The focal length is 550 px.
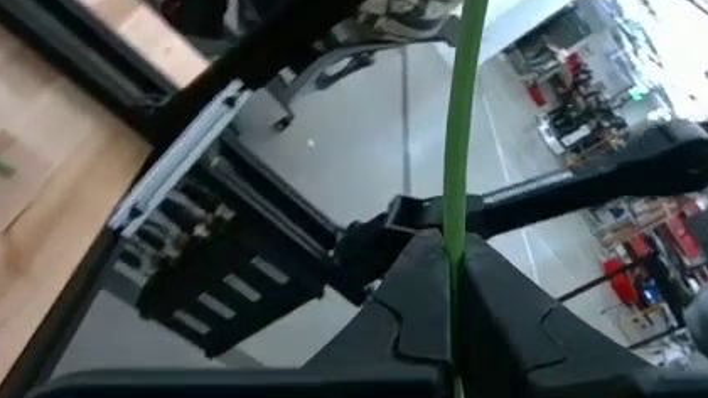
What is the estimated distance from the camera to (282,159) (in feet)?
7.735

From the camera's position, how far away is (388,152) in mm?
3351

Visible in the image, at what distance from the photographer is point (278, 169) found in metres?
2.295

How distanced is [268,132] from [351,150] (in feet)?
2.144

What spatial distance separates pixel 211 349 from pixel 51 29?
385mm

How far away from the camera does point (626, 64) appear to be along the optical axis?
482.4 centimetres

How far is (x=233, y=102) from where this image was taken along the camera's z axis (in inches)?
18.62

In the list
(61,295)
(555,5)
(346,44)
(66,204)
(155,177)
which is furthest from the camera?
(555,5)

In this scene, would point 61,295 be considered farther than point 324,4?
No

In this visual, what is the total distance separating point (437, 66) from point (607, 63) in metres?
1.632

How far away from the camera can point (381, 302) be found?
75 millimetres

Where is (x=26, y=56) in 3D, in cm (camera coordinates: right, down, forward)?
(-26.5, -11.6, 45.9)

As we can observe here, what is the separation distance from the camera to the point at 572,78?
5.148m

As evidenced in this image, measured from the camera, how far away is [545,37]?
528.6cm

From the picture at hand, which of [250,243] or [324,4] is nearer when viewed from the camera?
[324,4]

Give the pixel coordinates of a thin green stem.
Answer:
(464, 112)

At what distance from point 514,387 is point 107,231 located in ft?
1.396

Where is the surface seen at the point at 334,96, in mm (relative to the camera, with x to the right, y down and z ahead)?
(-107, -595, 3173)
